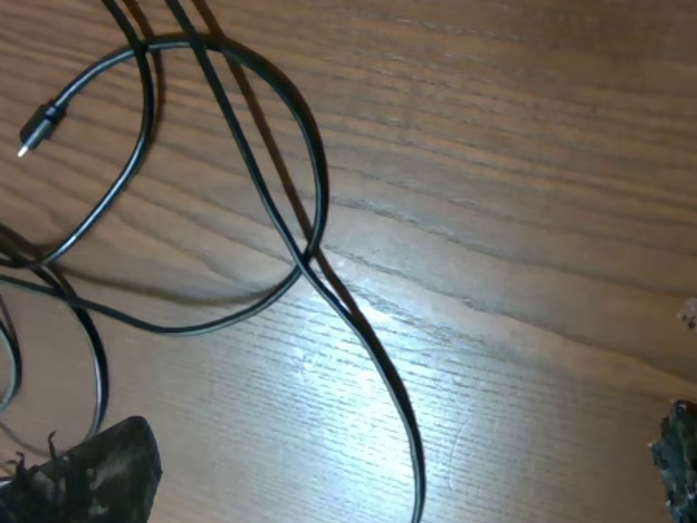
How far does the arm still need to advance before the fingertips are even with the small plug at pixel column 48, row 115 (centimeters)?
17.6 centimeters
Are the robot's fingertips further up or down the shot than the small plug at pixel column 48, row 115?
down
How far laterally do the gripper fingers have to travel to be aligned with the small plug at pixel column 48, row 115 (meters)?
left by 0.166 meters
